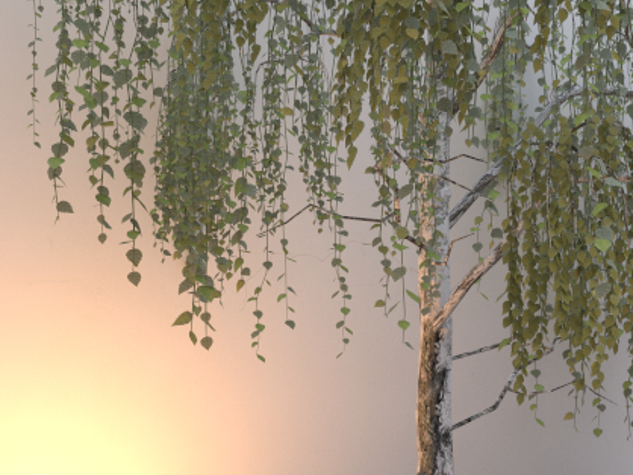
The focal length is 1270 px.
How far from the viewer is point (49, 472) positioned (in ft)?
11.1

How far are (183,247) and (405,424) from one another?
0.94 meters

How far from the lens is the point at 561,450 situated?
12.8 feet

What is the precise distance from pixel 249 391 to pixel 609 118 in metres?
1.49

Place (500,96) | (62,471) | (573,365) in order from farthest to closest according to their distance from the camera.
1. (573,365)
2. (62,471)
3. (500,96)

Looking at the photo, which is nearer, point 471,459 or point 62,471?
point 62,471

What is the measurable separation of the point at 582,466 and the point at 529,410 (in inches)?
10.5

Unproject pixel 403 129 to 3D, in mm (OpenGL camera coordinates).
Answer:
(137, 180, -2205)

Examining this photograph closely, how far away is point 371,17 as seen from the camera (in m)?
2.38

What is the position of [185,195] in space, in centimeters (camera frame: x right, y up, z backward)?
(-24, 7, -267)

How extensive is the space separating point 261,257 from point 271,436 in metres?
0.48

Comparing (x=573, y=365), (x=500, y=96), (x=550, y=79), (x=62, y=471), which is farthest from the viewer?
(x=550, y=79)

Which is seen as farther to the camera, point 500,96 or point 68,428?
point 68,428

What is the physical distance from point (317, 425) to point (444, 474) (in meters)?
0.59

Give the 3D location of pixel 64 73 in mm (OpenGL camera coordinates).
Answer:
(-507, 334, -3018)

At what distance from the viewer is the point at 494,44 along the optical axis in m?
3.12

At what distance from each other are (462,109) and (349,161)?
0.73 ft

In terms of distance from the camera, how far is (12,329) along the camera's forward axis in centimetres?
340

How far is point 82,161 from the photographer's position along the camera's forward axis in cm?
349

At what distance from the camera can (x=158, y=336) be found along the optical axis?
351 cm

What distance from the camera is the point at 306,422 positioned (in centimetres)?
362

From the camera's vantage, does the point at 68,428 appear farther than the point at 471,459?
No

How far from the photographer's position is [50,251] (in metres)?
3.44
